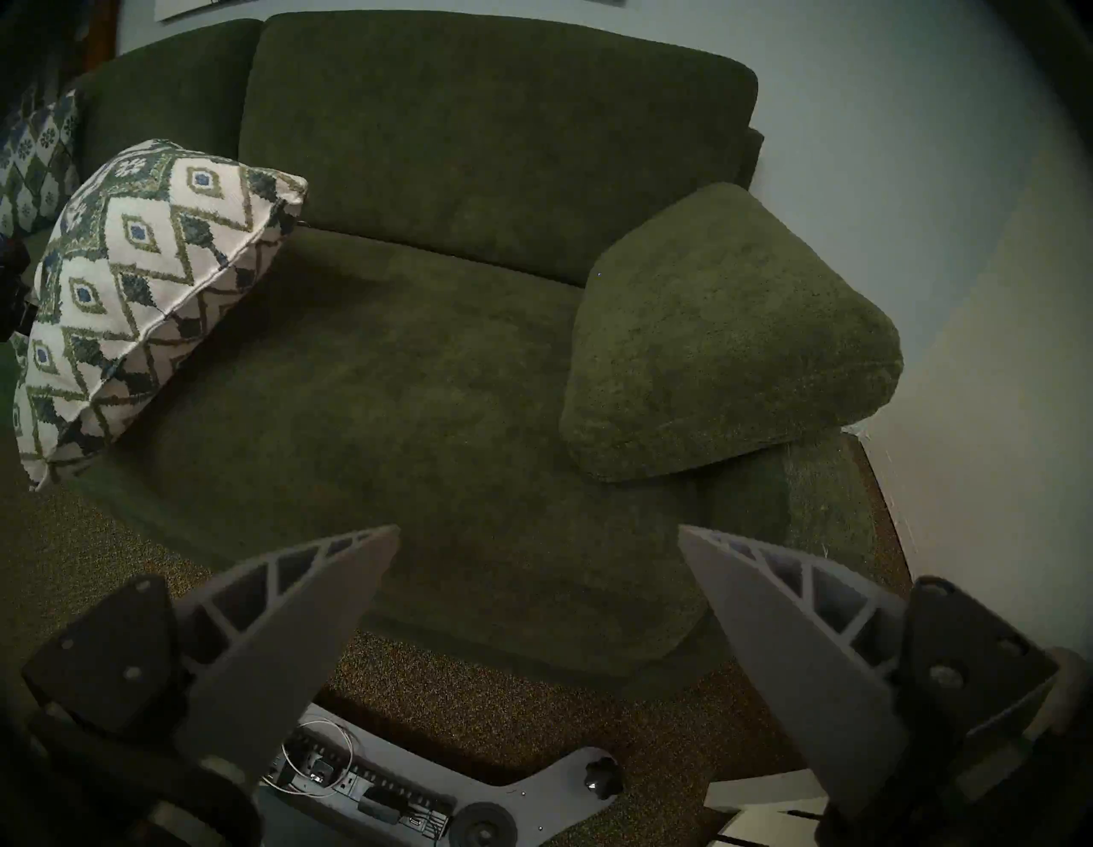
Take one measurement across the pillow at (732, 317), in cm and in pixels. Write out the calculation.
True size: about 25.0 cm
Edges: (571, 364), (847, 285)
Size in pixels = sqrt((847 - 571)^2 + (364 - 285)^2) = 287 px
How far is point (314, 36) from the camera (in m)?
0.63
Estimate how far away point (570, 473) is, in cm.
42.7
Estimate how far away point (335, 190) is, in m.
0.74
